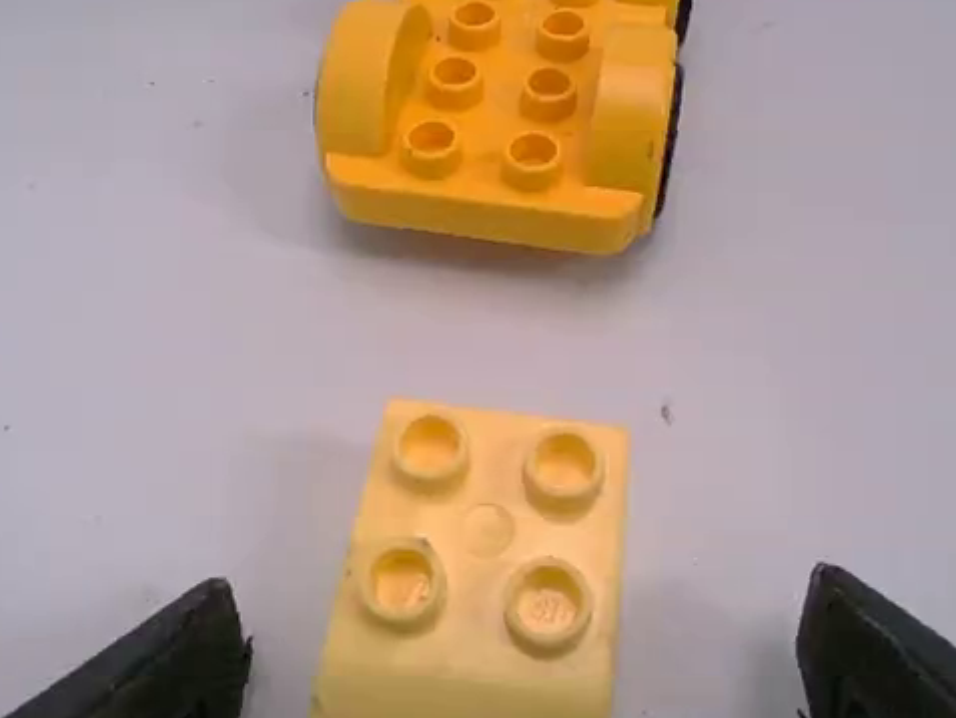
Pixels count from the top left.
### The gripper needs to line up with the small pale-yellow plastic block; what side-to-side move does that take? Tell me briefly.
0.6 cm to the left or so.

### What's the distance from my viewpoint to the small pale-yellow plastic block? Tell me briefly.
Somewhere near 8.0 cm.

